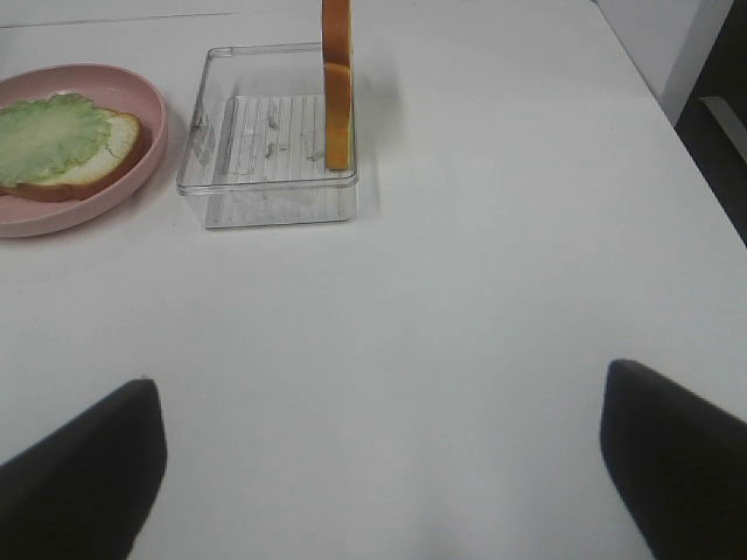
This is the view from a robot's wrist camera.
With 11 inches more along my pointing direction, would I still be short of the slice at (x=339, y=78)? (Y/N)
Y

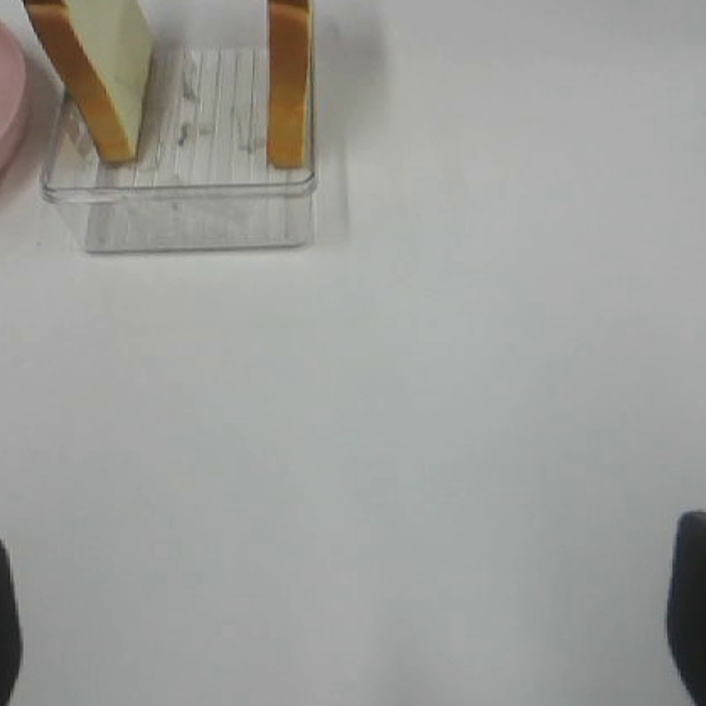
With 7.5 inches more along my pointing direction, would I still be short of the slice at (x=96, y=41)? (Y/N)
Y

